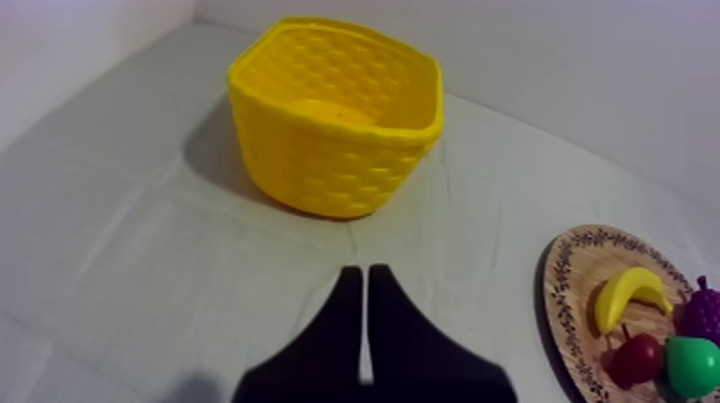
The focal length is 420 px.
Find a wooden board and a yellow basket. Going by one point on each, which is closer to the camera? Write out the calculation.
Wooden board: at (559, 311), depth ≈ 36.2 cm
Yellow basket: at (321, 162), depth ≈ 32.8 cm
Compare the depths: 32.8 < 36.2
Closer to the camera: yellow basket
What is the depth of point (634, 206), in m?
0.58
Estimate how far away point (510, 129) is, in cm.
63.5
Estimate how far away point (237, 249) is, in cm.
33.7
